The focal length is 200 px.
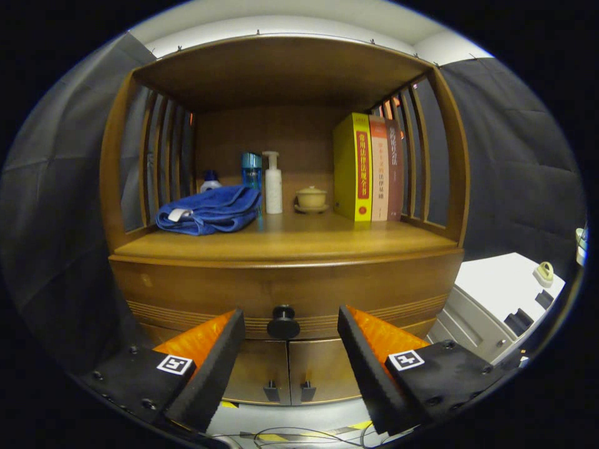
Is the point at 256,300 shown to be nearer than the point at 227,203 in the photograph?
Yes

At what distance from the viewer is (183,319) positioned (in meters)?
0.26

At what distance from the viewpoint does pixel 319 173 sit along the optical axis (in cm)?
64.4

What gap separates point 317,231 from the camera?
0.39 m

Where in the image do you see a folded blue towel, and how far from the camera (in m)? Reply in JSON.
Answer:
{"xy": [209, 212], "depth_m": 0.362}

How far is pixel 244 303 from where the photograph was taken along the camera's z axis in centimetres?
26.2

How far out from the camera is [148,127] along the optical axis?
316 mm

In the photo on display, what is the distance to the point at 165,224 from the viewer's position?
36.1 centimetres

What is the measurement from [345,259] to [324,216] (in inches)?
11.46

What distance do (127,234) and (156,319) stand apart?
193 mm

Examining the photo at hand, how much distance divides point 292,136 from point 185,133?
35.4 centimetres

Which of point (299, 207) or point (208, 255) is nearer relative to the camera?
point (208, 255)

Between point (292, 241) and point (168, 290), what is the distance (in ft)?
0.72

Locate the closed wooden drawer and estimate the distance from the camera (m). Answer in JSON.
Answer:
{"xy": [285, 290], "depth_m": 0.262}

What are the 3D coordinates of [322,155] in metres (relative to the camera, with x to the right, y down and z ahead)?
(0.076, -0.258, 0.631)

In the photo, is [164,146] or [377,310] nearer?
[377,310]

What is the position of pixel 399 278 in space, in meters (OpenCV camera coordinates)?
(0.150, 0.090, 0.269)

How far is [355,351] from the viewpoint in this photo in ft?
0.29

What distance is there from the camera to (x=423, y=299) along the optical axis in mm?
285

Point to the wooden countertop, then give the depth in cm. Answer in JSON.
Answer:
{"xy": [297, 239], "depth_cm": 33.0}
